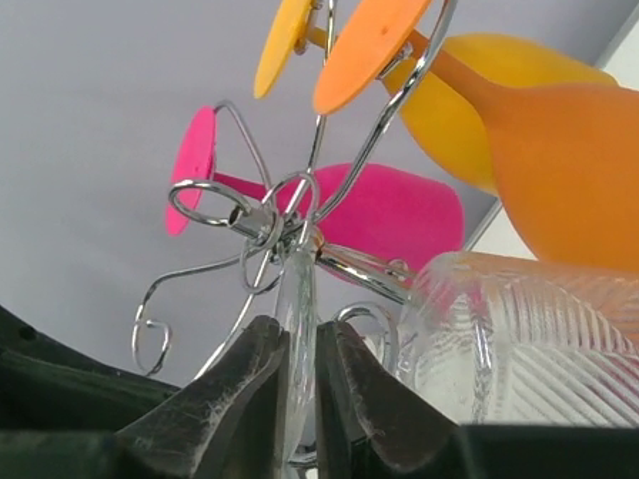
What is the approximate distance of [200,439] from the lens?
0.072 metres

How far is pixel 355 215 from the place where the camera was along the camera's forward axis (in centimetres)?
36.1

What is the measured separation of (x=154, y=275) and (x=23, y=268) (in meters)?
0.119

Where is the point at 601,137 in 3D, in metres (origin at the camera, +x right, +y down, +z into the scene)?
(0.095, -0.034, 0.208)

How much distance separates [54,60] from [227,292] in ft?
0.903

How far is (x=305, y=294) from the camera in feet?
0.504

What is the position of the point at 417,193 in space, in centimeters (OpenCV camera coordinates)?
(6.1, -2.9, 38.4)

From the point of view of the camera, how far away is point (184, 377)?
677 mm

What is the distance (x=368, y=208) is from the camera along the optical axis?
0.366 m

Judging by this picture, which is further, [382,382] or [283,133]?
[283,133]

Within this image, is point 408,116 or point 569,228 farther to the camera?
point 408,116

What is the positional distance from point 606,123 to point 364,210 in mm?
172

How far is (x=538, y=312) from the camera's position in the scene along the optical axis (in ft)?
0.521

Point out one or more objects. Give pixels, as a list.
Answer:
- clear wine glass (568, 355)

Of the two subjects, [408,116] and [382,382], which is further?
[408,116]

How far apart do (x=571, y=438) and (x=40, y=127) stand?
21.48 inches

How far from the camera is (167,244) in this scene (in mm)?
594

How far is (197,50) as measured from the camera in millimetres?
516
